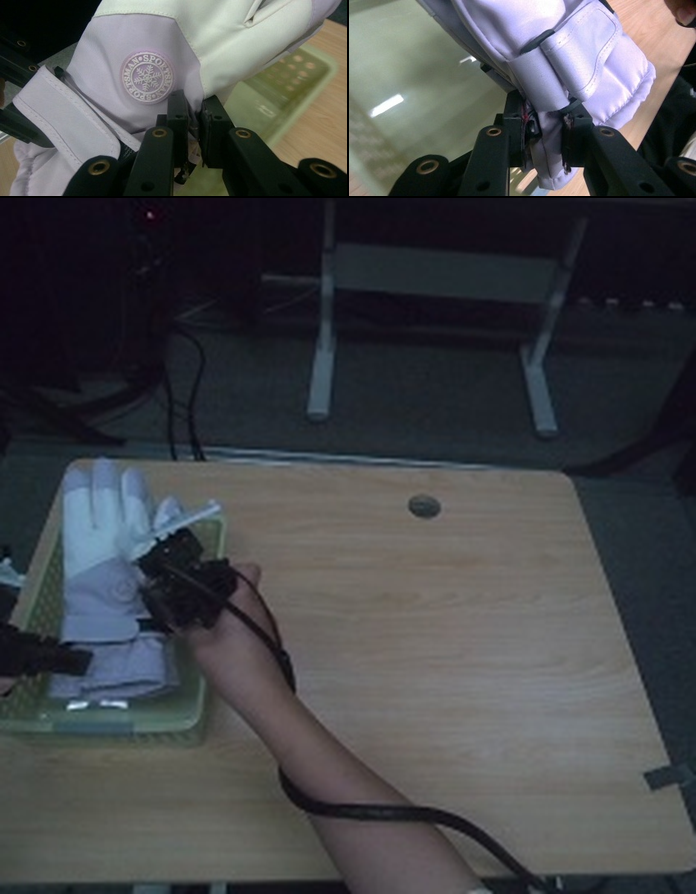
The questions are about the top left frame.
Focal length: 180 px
the snowflake badge at [147, 77] observed depth (centimetres) ... 9.2
the snowflake badge at [147, 77] aperture needed (centimetres) ... 2.7
